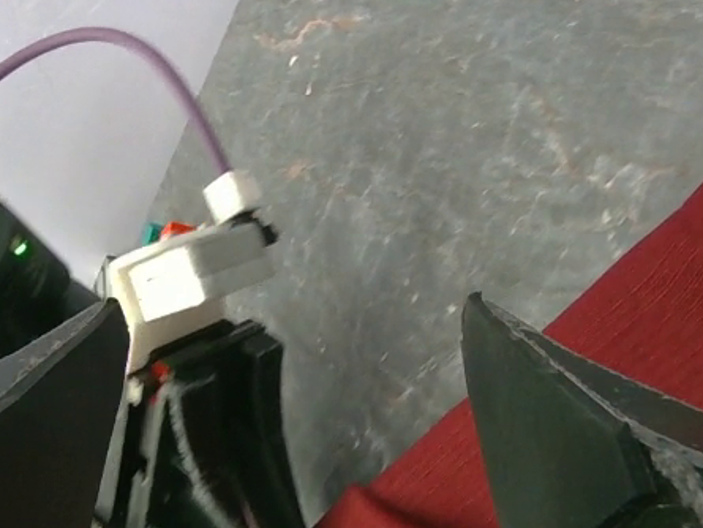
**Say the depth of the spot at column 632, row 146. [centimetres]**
23.5 cm

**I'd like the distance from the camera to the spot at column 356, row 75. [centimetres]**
40.6 cm

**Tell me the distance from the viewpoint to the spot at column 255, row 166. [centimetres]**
50.6 cm

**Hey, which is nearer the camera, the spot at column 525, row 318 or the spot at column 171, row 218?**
the spot at column 525, row 318

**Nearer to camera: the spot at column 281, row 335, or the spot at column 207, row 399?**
the spot at column 207, row 399

